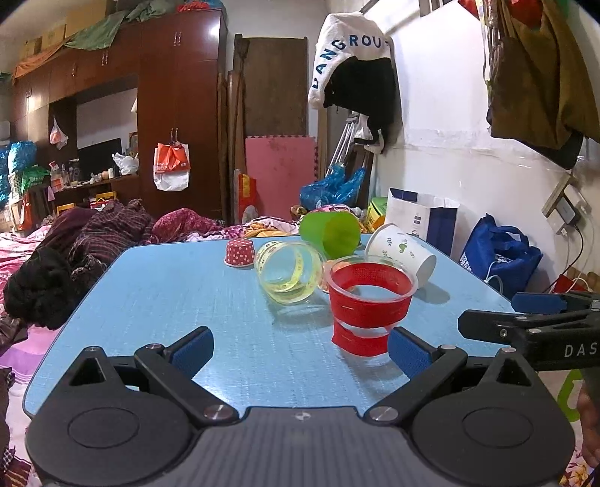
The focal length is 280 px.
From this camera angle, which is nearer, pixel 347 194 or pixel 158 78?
pixel 347 194

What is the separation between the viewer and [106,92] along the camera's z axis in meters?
1.962

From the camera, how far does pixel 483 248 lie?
2.055ft

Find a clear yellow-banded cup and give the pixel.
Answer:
(289,275)

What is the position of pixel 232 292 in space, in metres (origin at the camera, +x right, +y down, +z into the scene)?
(-0.078, 0.031, 0.318)

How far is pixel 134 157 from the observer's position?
2.244m

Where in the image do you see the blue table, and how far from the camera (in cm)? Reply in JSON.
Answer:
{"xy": [187, 299], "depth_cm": 30.0}

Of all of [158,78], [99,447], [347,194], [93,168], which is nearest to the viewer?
[99,447]

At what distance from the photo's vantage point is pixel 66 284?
2.331 ft

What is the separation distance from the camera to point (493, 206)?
70.8cm

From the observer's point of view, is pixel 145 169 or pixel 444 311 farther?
pixel 145 169

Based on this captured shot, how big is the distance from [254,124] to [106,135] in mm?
1689

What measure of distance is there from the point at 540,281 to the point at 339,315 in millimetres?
687

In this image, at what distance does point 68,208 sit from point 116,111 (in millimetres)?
1193

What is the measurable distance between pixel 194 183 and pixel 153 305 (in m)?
2.250

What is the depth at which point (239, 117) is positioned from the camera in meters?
2.407

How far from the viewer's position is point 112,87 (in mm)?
1868

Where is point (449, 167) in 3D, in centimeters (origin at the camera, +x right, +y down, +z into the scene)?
(57.1, -37.3, 90.7)

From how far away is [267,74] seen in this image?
236.7 cm
